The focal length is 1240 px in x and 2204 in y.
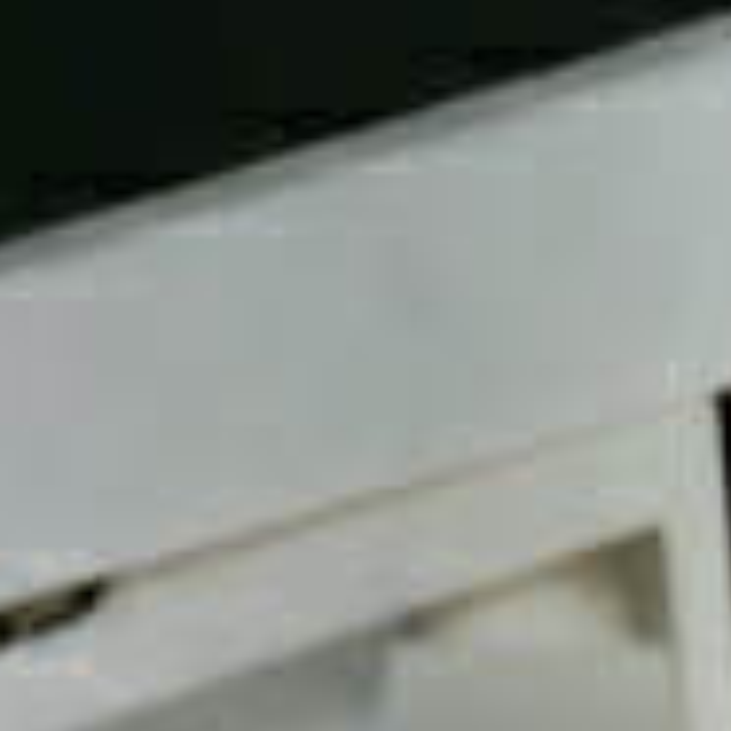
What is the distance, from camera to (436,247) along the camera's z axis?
0.423 ft

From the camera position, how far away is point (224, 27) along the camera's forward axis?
15.7 cm

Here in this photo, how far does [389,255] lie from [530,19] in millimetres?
34

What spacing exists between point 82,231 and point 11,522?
19 millimetres

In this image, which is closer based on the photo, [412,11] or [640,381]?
[640,381]

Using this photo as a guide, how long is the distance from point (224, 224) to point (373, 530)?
0.95 inches

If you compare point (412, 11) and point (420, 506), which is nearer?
point (420, 506)

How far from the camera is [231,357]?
5.23 inches

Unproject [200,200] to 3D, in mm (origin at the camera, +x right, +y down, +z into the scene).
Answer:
(-17, -10, 134)

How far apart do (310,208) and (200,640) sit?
29 millimetres

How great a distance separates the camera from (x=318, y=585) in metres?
0.134

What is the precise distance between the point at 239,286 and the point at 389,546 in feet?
0.072

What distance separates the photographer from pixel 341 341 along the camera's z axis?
131 mm

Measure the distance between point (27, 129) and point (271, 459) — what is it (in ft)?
0.158

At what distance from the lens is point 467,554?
132 mm

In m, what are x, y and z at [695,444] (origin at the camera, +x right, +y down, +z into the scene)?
(0.035, 0.005, 0.129)

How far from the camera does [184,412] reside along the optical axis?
0.440ft

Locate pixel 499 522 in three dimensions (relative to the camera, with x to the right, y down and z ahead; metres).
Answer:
(0.014, 0.009, 0.131)

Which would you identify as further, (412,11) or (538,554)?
(412,11)

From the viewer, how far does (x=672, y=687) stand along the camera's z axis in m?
0.122

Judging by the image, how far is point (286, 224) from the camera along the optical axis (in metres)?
0.130
